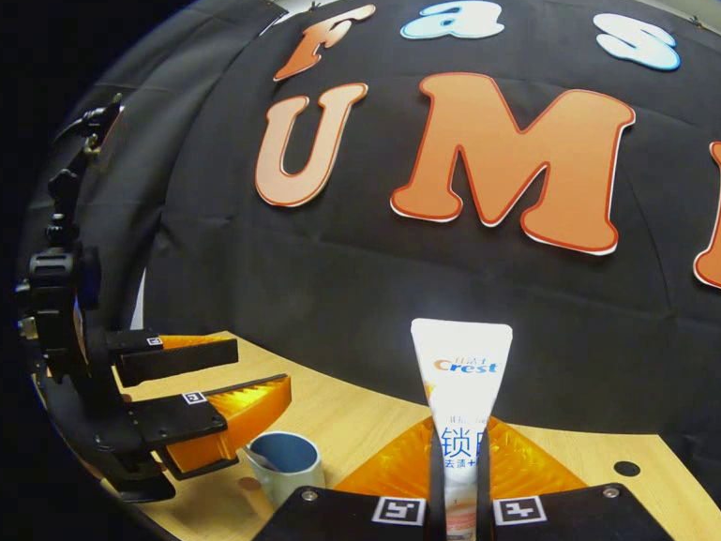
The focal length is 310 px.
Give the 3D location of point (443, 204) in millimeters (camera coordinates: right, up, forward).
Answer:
(123, 117, 441)

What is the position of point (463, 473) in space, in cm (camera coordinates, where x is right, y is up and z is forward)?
(3.3, -9.1, 8.8)

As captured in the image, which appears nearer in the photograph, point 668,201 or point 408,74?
point 668,201

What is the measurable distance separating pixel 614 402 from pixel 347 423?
470 millimetres

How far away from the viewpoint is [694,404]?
227 millimetres

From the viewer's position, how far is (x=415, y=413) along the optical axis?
19.12 inches

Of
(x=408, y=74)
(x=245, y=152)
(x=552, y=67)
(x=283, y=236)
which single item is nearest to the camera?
(x=552, y=67)

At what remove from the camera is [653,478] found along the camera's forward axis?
17.3 cm

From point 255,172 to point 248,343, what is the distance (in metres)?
0.474

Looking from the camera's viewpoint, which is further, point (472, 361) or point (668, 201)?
point (668, 201)

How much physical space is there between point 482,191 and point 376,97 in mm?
305

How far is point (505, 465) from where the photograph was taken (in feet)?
0.251

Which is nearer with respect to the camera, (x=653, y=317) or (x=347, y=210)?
(x=653, y=317)

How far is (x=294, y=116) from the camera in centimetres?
60.8

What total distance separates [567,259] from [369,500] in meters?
0.425

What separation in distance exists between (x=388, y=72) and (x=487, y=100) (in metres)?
0.228

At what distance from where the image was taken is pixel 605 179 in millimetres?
301

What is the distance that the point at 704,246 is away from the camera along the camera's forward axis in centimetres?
22.0

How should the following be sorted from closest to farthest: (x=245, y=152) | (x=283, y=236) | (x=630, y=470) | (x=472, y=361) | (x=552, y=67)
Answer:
(x=472, y=361) < (x=630, y=470) < (x=552, y=67) < (x=283, y=236) < (x=245, y=152)

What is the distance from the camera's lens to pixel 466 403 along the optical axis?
0.374 feet

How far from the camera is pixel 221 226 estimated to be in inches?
29.87

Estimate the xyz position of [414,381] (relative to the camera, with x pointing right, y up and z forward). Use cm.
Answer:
(9.1, -23.1, 51.3)

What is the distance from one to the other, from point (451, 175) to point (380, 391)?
0.470 m
